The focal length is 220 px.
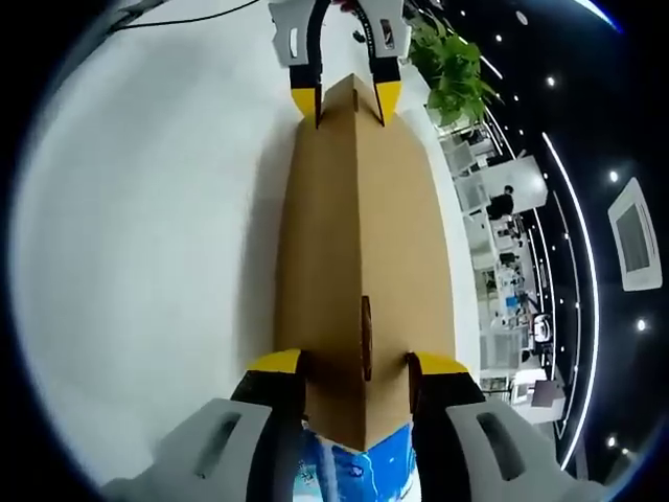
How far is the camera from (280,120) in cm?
19.7

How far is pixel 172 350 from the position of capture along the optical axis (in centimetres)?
9.3

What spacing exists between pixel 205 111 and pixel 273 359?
200 millimetres

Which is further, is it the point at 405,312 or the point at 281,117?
the point at 281,117

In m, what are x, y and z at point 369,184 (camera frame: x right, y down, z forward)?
(0.012, -0.042, 0.129)

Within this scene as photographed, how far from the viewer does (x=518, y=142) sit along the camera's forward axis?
3.71 metres

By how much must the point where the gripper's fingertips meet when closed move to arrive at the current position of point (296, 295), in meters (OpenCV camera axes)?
(-0.044, -0.030, 0.004)

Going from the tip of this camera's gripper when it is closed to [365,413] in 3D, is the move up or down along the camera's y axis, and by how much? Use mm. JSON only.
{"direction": "down", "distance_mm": 20}

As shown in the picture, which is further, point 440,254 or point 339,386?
point 440,254

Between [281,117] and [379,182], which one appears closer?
[379,182]

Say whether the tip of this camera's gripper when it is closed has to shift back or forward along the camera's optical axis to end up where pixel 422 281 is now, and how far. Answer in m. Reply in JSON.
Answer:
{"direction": "forward", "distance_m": 0.026}

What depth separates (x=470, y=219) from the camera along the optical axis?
2560 millimetres

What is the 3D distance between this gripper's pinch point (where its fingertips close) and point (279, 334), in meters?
0.06

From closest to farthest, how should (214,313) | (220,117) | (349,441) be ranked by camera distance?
(349,441) < (214,313) < (220,117)

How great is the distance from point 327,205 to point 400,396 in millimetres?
122

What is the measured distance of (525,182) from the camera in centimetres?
369.0

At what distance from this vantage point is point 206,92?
0.426 ft

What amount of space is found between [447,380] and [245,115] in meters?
0.25

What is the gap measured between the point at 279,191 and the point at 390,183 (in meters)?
0.10

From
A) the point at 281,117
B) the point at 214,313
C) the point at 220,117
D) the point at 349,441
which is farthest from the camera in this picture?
the point at 281,117

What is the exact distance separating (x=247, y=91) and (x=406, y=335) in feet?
0.87

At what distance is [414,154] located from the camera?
0.717ft

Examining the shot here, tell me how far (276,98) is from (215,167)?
12.8 centimetres

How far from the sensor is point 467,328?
2.049ft

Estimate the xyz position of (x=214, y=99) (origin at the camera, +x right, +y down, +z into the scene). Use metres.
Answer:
(-0.125, -0.143, 0.137)

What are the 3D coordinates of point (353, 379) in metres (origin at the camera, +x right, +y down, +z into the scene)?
(0.002, 0.058, 0.091)

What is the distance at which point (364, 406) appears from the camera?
0.09 meters
